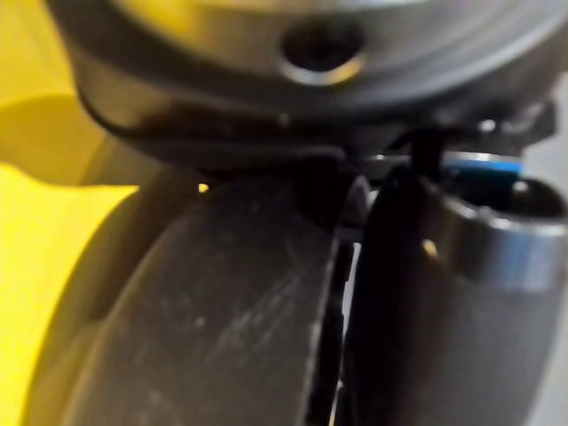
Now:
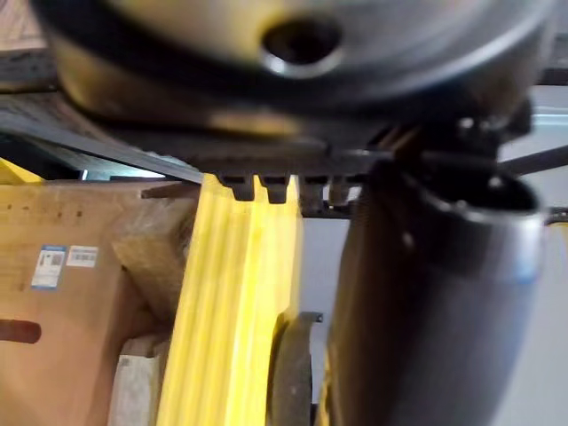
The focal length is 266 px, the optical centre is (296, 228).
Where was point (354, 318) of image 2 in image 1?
on the gripper
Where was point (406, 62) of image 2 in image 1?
moved
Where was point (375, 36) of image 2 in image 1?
moved
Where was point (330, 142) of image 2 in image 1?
on the gripper
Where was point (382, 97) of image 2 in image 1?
moved
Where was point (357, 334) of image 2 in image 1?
on the gripper
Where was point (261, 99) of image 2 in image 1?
moved
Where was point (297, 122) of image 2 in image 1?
moved
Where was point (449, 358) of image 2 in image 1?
moved
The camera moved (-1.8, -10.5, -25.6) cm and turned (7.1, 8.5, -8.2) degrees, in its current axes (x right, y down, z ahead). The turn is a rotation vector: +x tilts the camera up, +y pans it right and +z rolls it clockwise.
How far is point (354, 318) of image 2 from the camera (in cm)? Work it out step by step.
Same point in image 1: it moves with the camera, so can't triangulate
Depth by eye ≈ 6.3 cm
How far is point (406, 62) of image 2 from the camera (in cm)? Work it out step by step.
Same point in image 1: it moved, so can't triangulate
Depth by eye ≈ 4.5 cm
